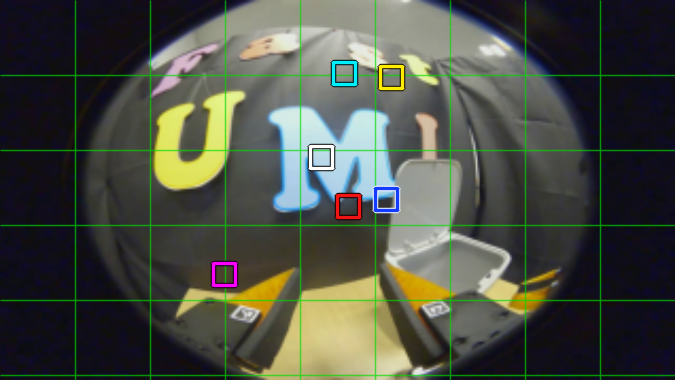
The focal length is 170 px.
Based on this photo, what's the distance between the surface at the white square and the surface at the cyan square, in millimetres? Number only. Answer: 401
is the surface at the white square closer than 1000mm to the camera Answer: Yep
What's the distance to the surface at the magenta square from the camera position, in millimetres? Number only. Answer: 396
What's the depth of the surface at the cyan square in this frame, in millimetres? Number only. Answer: 480
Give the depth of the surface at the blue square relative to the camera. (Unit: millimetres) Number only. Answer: 529
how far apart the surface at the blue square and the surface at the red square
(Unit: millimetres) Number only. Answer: 134
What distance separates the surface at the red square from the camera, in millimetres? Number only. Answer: 493
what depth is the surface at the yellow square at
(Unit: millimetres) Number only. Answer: 540
